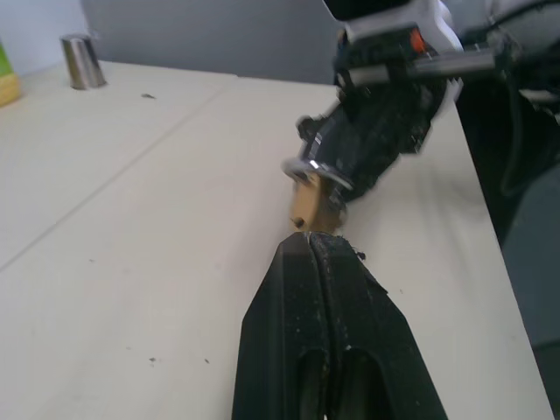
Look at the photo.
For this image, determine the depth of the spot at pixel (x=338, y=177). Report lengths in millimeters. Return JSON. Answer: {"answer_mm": 140}
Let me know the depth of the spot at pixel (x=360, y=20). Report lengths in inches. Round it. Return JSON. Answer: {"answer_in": 6}
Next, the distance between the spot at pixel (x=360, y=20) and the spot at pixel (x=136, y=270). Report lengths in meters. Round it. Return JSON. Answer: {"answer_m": 0.22}
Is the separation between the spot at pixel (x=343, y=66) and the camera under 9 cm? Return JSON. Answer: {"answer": false}
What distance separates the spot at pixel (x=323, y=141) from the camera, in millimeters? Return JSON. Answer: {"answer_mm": 153}
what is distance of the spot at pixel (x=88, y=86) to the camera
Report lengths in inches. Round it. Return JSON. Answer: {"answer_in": 23}
